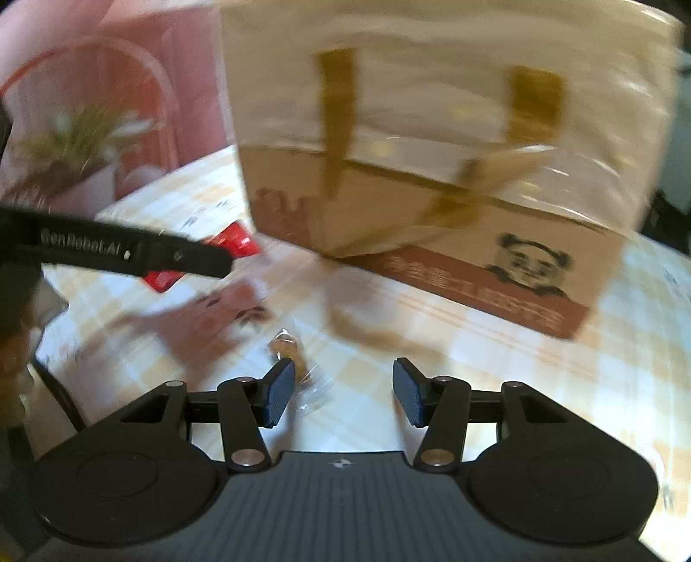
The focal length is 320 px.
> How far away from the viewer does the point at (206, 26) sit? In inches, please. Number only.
17
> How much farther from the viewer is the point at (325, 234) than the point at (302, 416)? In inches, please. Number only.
3
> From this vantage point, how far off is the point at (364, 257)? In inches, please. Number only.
9
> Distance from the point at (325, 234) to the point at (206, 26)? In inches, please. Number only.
21
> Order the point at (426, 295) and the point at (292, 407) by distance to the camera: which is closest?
point at (292, 407)
